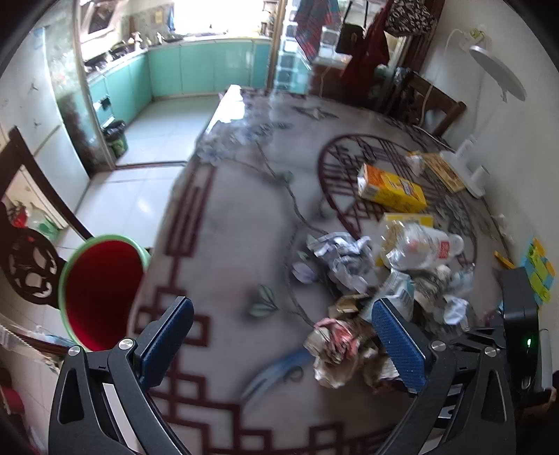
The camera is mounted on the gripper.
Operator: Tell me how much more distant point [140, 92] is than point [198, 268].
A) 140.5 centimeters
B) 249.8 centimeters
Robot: A
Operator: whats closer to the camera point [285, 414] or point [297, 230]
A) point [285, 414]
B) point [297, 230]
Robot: A
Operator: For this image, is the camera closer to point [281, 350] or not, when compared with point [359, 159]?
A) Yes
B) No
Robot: A
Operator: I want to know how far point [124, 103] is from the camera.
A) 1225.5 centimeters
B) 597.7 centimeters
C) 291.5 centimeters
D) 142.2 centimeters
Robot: D
